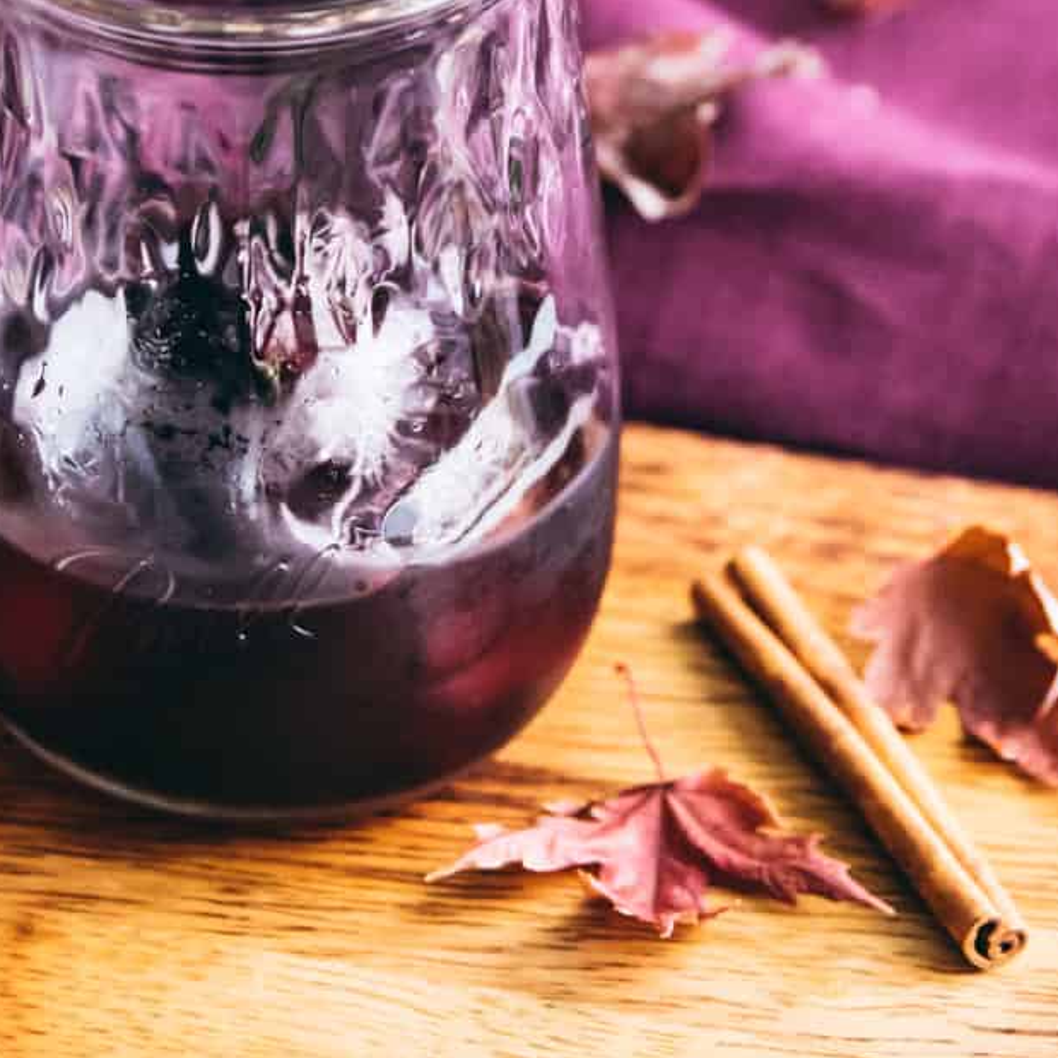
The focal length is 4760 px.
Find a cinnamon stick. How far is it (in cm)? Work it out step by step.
Location: (858, 752)
Opposite edges: (730, 563), (1007, 958)
Apparent size = √((1007 - 730)² + (958 - 563)²) = 482 px
Real size ≈ 5.8 cm
Depth = focal length × real size / apparent size = 4760 × 5.8 / 482 = 57.3 cm
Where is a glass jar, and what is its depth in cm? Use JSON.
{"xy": [253, 199], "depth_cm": 53.2}
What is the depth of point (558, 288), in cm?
55.9
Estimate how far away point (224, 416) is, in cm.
53.6
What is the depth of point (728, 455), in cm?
62.9
